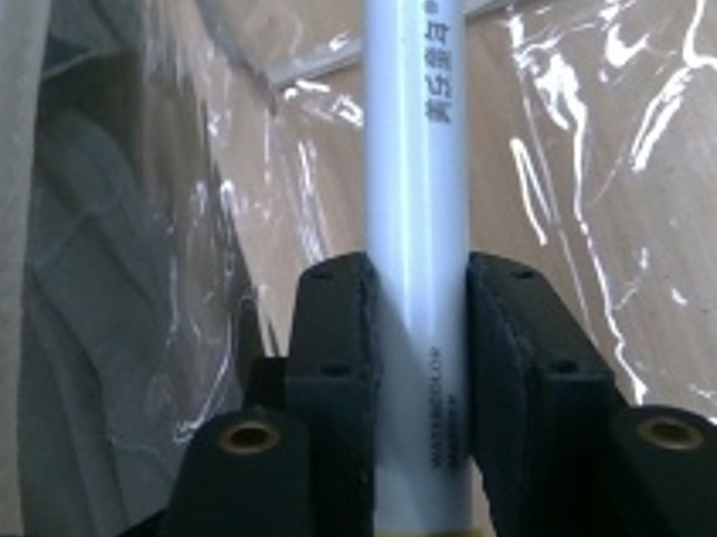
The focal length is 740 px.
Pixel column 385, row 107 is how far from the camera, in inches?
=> Looks like 4.8 inches.
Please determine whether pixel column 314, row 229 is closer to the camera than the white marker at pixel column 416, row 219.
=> no
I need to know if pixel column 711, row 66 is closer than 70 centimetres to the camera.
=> yes
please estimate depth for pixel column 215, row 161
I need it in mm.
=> Depth: 302 millimetres.
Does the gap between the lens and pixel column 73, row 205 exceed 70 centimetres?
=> no
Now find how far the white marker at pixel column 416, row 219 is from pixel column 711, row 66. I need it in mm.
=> Roughly 233 millimetres in a straight line.
